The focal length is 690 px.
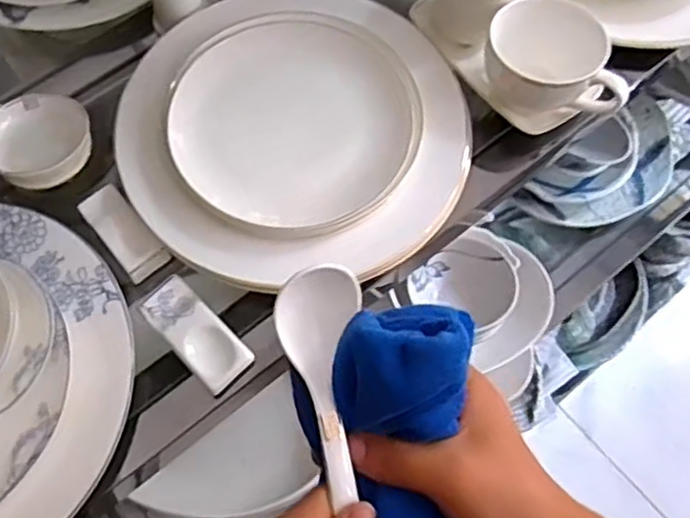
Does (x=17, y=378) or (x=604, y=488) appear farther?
(x=604, y=488)

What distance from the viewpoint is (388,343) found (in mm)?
308

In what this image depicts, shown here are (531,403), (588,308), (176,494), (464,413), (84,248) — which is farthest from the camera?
(588,308)

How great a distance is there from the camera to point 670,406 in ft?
4.580

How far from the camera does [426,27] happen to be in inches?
22.60

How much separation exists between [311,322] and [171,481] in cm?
35.5

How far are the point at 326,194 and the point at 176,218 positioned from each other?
10.8 centimetres

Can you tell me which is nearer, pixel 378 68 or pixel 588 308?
pixel 378 68

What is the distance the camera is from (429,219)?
49.9cm

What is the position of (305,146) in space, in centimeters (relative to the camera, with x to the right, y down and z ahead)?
(-2.9, -8.3, 49.9)

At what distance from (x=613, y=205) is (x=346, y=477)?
0.675 meters

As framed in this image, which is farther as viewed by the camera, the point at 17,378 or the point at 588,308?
the point at 588,308

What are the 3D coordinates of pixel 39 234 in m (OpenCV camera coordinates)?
(-0.222, -0.018, 0.482)

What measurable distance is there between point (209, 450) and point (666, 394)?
1077mm

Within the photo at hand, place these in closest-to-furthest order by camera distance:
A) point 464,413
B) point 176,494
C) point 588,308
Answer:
point 464,413 < point 176,494 < point 588,308

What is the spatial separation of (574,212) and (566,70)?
0.377 metres

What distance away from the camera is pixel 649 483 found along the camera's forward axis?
1352mm

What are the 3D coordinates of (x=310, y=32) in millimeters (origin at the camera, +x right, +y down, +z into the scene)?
(-27, -176, 526)

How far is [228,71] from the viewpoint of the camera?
1.677ft

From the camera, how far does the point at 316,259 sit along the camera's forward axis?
0.481m

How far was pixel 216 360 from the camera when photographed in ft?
1.502

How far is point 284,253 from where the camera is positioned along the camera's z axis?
0.480m

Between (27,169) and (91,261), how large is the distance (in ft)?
0.278
